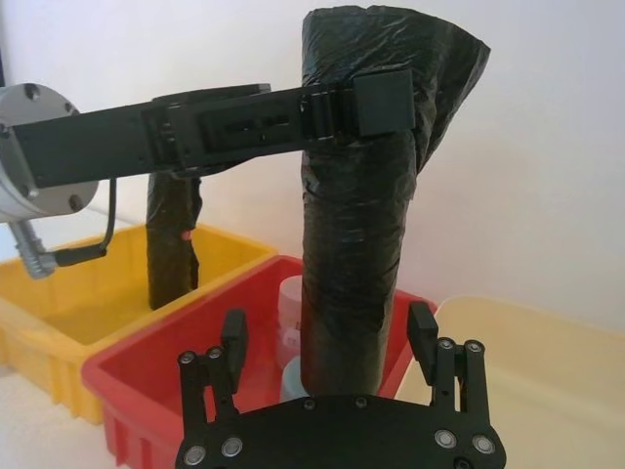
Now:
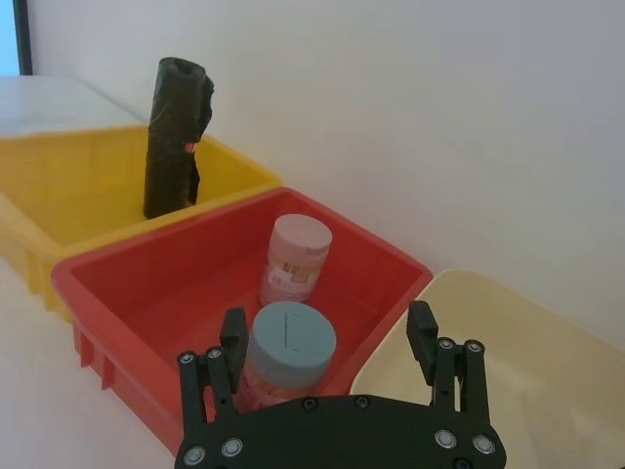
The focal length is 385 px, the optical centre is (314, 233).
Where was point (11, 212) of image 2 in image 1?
[31, 324]
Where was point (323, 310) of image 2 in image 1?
hidden
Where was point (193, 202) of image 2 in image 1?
[195, 287]
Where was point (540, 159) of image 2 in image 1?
[503, 181]
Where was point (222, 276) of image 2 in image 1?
hidden
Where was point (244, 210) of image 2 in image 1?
[248, 282]
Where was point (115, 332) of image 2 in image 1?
[151, 414]
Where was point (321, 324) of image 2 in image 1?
hidden
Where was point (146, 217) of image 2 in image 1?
[154, 308]
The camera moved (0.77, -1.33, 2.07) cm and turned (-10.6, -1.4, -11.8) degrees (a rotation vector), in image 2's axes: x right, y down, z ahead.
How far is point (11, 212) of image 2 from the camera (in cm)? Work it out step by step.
In image 1: (31, 324)
Lens distortion: small
Corrected for the turn = (31, 324) rotated by (10.6, 1.4, 11.8) degrees = (44, 194)
Shift in x = 44 - 11 = 33 px
Pixels from centre = 44 - 314 = -270 px
Depth = (focal length * move right - pixels from centre * move ahead) / shift = (385 * 0.77 - (-270) * 2.07) / 33 = (296.45 - (-558.9)) / 33 = 855.35 / 33 = 25.9 cm
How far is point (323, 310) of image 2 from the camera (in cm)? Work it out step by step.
In image 1: hidden, so can't triangulate
Estimated depth: about 36.1 cm
